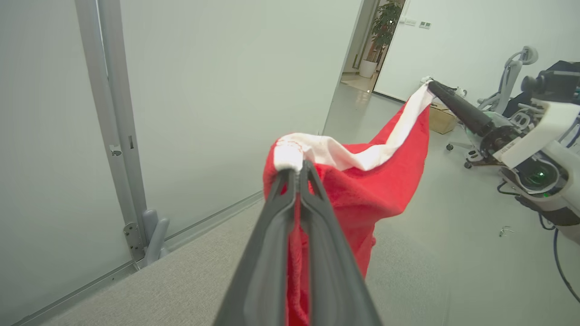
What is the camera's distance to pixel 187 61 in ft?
1.90

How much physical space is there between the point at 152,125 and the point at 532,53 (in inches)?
109.76

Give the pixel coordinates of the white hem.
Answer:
(345, 156)

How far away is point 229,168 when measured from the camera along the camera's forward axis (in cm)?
88.2

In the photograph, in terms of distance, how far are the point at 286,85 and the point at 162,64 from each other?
485mm

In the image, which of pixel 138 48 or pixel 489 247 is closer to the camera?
pixel 138 48

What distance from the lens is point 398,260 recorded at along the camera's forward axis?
573 millimetres

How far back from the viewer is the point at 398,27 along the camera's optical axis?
3420mm

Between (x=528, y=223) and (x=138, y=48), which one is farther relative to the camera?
(x=528, y=223)

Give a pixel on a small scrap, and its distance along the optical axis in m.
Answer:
(504, 231), 1.434 m

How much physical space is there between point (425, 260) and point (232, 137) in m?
0.72

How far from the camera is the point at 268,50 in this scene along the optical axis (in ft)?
2.50

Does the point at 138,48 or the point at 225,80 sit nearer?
the point at 138,48

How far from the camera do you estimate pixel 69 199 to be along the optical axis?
19.56 inches

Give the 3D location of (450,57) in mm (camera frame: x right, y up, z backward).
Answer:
(2309, 1436, -3134)

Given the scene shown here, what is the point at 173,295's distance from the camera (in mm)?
390

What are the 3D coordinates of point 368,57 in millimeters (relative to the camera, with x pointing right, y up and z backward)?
(1519, 1935, -4295)

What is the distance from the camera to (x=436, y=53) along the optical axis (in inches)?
127.29

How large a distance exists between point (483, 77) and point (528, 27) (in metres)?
0.71
